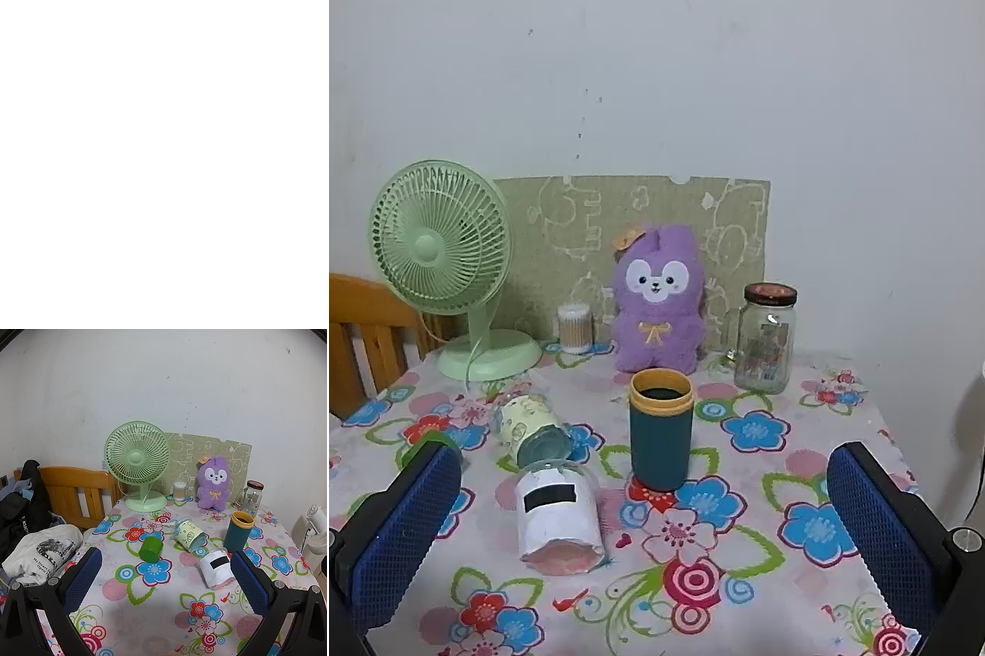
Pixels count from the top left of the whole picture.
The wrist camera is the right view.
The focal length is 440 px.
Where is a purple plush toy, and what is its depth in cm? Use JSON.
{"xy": [659, 301], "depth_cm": 62.4}
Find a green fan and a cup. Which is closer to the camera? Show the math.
Green fan: pixel (448, 269), depth ~ 53.0 cm
Cup: pixel (660, 429), depth ~ 38.1 cm
Depths: 38.1 < 53.0
Closer to the camera: cup
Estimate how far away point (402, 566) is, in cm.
7.2
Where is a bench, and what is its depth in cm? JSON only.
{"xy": [719, 654], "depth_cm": 23.6}
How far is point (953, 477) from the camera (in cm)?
76.0
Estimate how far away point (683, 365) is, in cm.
64.1
